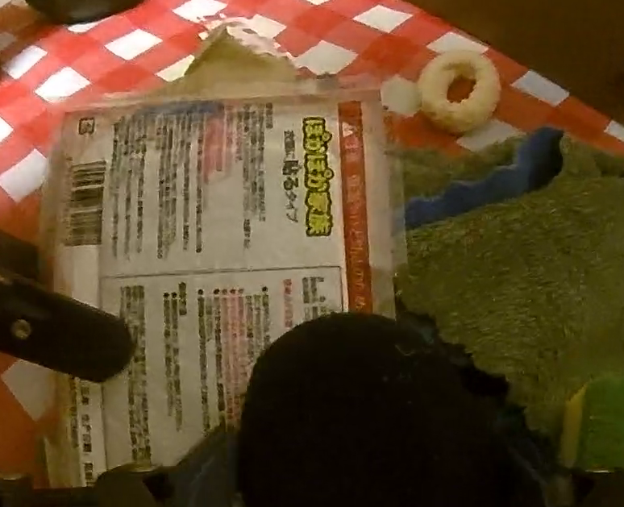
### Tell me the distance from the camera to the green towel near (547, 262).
0.158 m

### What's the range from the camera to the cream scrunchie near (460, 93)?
0.293 m

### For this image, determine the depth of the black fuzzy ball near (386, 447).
0.116 m

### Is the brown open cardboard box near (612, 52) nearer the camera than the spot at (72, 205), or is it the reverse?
the spot at (72, 205)

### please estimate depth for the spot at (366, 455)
0.117 m

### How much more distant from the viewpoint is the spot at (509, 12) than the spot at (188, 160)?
0.115 m

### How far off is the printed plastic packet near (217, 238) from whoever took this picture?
0.175 m

